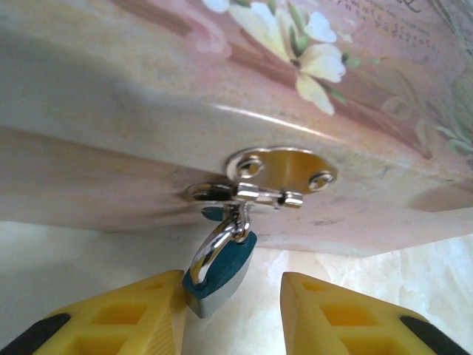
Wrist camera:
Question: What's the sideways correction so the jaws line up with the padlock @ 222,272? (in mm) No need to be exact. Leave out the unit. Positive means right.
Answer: -3

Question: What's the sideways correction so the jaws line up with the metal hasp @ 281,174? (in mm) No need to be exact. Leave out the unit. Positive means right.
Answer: 9

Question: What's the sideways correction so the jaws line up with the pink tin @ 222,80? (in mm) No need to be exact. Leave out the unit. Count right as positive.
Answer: -2

